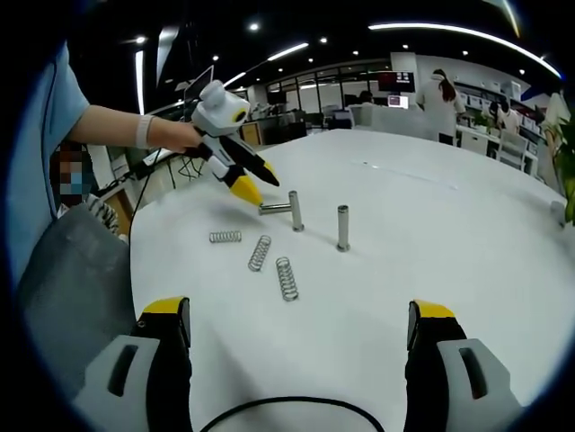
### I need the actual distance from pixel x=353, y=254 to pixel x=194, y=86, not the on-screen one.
32.3 inches

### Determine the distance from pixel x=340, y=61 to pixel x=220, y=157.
240.1 inches

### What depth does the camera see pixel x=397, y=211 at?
10.9 inches

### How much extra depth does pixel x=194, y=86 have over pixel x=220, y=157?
13.0 inches

